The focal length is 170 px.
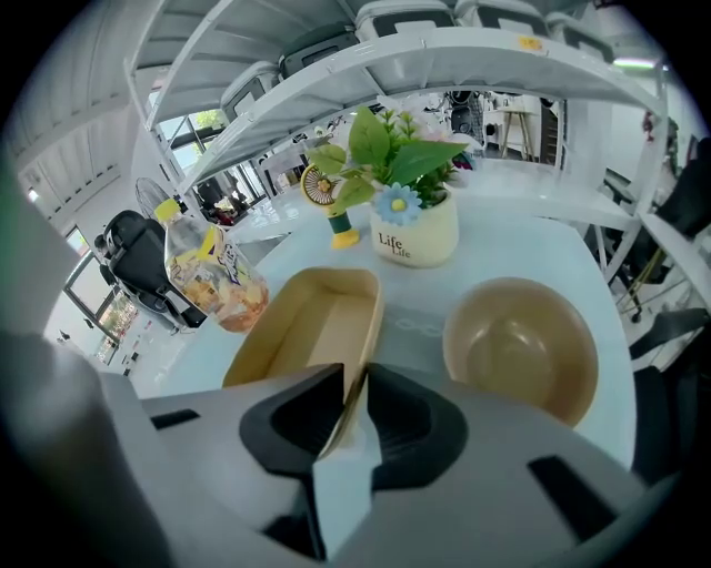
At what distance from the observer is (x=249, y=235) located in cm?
70.9

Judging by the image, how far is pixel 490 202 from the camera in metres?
0.325

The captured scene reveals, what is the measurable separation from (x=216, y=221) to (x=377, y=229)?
4418mm

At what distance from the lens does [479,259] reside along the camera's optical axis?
0.190m

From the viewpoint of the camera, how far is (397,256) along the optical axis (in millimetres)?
218

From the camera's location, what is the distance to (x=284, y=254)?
361 mm

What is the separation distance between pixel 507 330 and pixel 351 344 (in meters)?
0.141

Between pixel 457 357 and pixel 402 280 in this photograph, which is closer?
pixel 457 357

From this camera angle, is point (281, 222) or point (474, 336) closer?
point (474, 336)

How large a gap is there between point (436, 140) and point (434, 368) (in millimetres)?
200

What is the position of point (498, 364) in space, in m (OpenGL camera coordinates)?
(0.118, -0.070, -0.105)

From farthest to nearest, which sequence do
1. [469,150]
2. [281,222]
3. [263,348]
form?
1. [281,222]
2. [263,348]
3. [469,150]

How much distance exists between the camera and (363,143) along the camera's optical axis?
0.130 metres

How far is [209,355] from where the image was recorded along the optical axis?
0.210 meters

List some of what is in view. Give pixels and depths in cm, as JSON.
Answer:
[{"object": "container", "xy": [304, 326], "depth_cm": 17.3}]

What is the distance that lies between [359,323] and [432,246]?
0.124m

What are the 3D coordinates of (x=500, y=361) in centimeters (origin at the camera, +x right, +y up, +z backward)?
(12.1, -6.7, -10.6)

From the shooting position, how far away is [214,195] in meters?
2.851
